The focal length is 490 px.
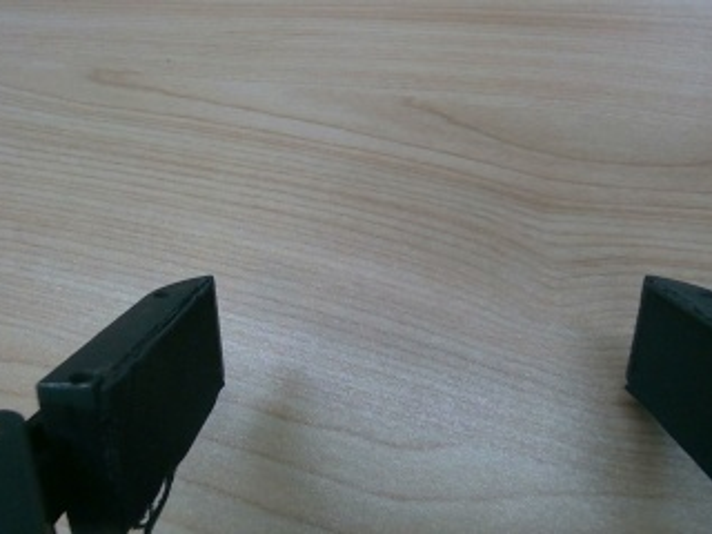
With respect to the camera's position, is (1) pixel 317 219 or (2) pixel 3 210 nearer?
(1) pixel 317 219

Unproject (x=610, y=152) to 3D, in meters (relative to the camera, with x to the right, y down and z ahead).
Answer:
(0.070, -0.031, 0.128)

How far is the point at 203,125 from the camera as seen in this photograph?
0.516ft

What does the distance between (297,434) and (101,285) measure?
7.0 centimetres

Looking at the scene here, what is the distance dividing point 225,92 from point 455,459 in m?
0.133

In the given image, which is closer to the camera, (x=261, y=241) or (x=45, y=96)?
(x=261, y=241)

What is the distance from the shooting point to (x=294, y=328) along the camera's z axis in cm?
11.9

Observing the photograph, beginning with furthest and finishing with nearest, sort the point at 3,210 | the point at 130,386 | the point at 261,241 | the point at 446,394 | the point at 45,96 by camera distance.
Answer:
the point at 45,96 > the point at 3,210 > the point at 261,241 > the point at 446,394 > the point at 130,386

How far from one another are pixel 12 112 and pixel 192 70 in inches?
2.55

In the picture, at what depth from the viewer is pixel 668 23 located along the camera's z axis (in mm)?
147

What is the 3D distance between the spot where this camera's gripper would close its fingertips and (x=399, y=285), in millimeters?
10

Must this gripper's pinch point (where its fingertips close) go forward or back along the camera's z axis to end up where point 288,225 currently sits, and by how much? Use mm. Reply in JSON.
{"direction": "forward", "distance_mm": 22}

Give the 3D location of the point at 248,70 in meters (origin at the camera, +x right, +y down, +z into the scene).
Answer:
(-0.036, -0.067, 0.167)

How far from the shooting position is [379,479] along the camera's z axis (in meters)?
0.101

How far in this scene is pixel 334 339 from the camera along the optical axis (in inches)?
4.58

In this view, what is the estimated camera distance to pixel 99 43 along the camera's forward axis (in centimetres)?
18.7

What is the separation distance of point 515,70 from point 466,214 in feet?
0.185

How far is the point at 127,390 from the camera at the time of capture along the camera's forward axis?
0.064 m

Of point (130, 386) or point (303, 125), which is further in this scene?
point (303, 125)

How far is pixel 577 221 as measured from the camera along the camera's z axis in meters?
0.120

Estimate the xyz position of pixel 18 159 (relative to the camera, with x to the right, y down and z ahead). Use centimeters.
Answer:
(-10.9, -3.5, 16.3)

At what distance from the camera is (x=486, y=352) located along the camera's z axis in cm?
10.9

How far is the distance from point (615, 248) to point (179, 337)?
100mm

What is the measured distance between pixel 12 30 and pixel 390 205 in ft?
0.586

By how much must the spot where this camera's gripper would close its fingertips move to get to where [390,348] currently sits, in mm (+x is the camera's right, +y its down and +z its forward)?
(-7, 13, 2)

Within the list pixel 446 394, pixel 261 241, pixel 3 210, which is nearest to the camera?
pixel 446 394

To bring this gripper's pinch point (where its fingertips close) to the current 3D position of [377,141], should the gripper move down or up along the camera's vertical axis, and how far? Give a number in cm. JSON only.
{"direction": "up", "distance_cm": 4.4}
